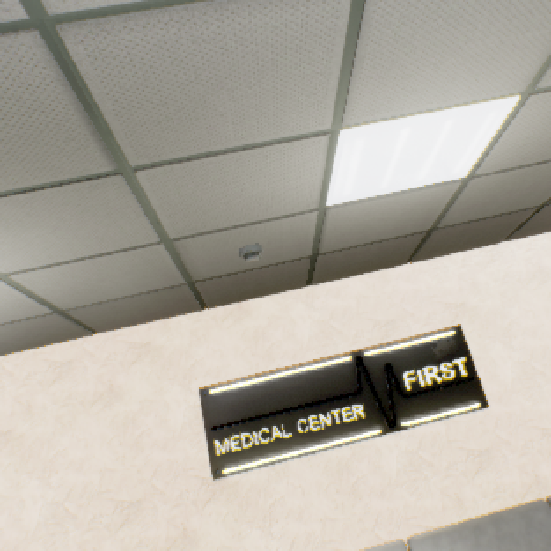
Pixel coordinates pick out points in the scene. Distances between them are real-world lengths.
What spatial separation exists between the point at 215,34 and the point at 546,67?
5.42 feet

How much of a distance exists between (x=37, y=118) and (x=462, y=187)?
2.81m

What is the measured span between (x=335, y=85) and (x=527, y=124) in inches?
55.2

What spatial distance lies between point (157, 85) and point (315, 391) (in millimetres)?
3717

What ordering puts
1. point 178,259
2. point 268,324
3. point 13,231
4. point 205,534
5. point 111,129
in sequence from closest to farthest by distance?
point 111,129 < point 13,231 < point 178,259 < point 205,534 < point 268,324

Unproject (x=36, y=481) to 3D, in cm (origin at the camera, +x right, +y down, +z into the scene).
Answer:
(-198, 165, 513)

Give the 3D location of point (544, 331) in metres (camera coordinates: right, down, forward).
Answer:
(2.56, 0.50, 5.38)

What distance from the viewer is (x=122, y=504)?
5.07 metres

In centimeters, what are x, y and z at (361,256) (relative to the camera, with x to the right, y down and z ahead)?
(75, -20, 489)

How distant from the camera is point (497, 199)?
166 inches

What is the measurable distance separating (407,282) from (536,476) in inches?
76.5

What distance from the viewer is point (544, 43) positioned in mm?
2270

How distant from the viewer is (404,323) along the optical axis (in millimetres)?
5423

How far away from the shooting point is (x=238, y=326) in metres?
5.44

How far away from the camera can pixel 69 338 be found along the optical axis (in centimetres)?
534

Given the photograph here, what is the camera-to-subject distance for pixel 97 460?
5161 millimetres

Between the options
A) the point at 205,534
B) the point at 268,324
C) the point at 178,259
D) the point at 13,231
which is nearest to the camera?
the point at 13,231

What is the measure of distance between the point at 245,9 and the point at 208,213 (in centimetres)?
165

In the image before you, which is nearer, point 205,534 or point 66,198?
point 66,198

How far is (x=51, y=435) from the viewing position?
5219mm

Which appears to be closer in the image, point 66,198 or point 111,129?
point 111,129

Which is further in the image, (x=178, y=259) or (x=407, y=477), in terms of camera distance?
(x=407, y=477)

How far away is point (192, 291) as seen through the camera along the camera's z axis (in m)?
4.80
